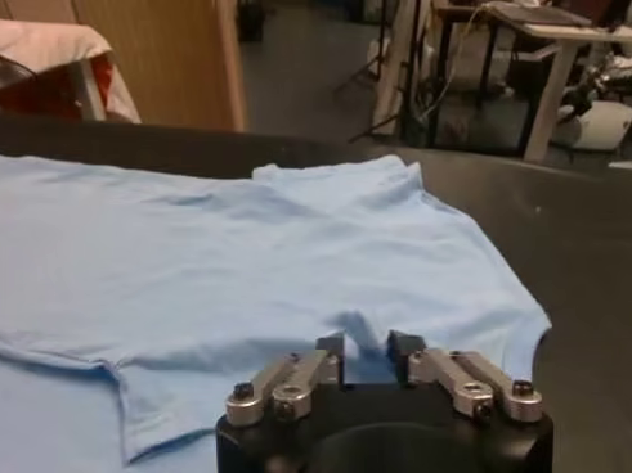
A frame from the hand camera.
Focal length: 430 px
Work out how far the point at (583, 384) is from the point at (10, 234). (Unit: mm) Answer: 473 millimeters.
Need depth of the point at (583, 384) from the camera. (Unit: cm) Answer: 25.2 centimeters.
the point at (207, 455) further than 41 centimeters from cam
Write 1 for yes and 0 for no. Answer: 0
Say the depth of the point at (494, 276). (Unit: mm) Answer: 333 millimeters.
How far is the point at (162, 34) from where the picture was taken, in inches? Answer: 69.1 inches.
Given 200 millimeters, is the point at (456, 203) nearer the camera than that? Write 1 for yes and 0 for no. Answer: 0
